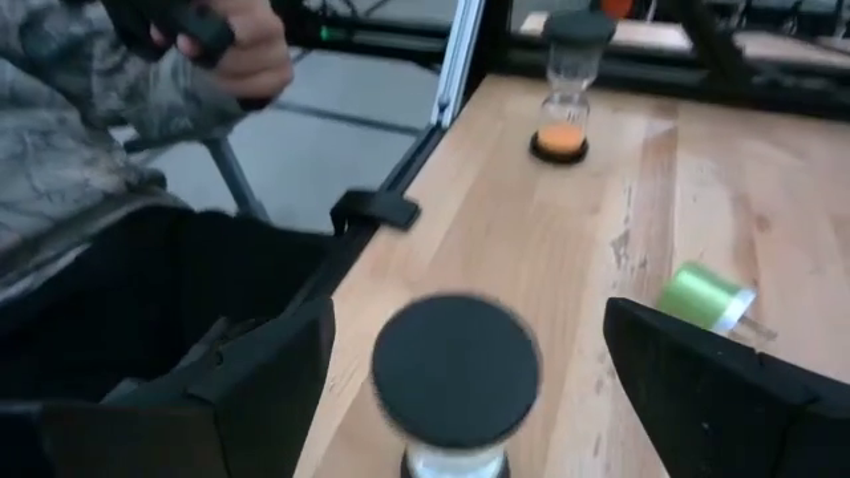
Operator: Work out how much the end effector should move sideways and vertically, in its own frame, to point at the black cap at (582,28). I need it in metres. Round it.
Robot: 0.09 m to the right / 0.09 m up.
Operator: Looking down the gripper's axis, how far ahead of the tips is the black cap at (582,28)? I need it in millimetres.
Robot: About 221 mm.
